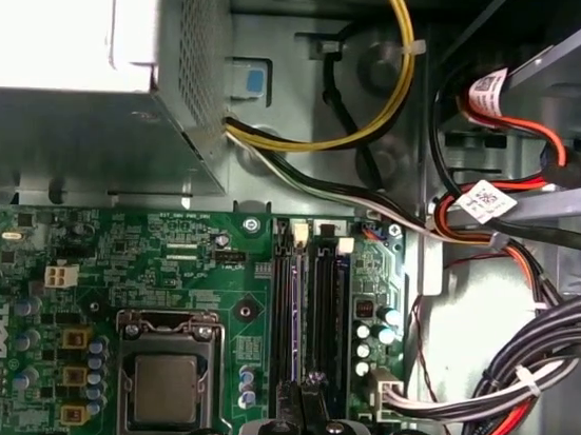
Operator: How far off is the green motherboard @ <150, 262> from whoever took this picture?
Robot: 20.5 centimetres.
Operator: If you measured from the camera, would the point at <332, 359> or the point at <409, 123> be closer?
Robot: The point at <332, 359>.
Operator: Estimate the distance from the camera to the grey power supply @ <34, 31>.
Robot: 6.9 centimetres.
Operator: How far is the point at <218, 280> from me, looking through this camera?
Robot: 20.7 centimetres.
